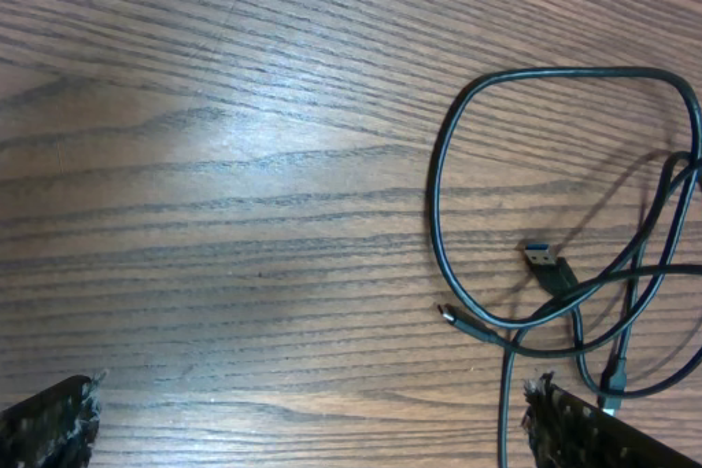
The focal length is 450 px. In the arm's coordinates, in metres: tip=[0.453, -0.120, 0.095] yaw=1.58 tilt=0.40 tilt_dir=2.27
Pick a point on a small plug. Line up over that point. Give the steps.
Small plug: pixel (613, 382)
Where the gripper would land: (245, 281)
Gap right in the picture ≈ 0.219 m
Gap up in the picture ≈ -0.081 m
Picture right, in the arm's axes = (cos(yaw), sin(yaw)) = (cos(1.58), sin(1.58)) = (-0.009, 1.000)
Picture up, in the arm's axes = (-sin(yaw), cos(yaw)) = (-1.000, -0.009)
Move = gap right × picture right + gap up × picture up = 0.219 × (-0.009, 1.000) + (-0.081) × (-1.000, -0.009) = (0.079, 0.220) m
New position = tip + move = (0.453, -0.120) + (0.079, 0.220) = (0.532, 0.100) m
Length of the move = √(0.079² + 0.220²) = 0.234 m
Lined up before the move (within 0.02 m)? 0.234 ≥ 0.02, so no
